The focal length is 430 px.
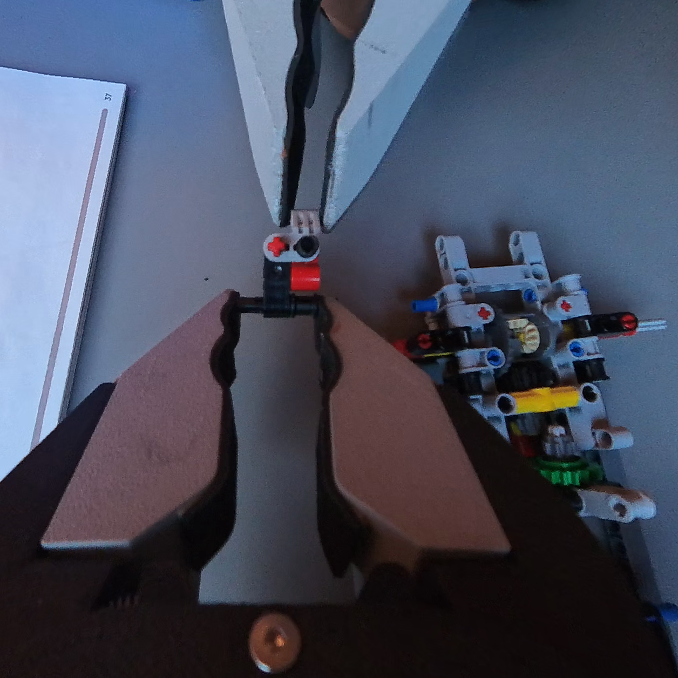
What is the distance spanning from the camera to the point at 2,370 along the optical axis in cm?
13.8

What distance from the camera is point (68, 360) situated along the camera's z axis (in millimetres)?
145

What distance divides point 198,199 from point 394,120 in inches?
3.70

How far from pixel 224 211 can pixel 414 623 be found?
6.34 inches

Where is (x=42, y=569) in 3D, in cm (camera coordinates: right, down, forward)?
(-4.2, 3.2, 5.5)

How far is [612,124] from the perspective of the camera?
236 millimetres

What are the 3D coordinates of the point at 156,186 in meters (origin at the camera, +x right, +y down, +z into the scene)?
(-0.077, -0.063, 0.172)

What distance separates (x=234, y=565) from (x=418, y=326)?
0.376 feet

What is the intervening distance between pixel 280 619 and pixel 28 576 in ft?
0.116

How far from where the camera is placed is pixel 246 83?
0.382 ft

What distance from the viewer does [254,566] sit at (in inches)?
5.87

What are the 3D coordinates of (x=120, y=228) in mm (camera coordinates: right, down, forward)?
(-89, -44, 164)

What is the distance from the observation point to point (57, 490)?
0.065m

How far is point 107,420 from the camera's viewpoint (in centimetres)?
7.9

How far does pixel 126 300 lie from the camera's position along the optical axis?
0.159 m

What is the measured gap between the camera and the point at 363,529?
69 mm
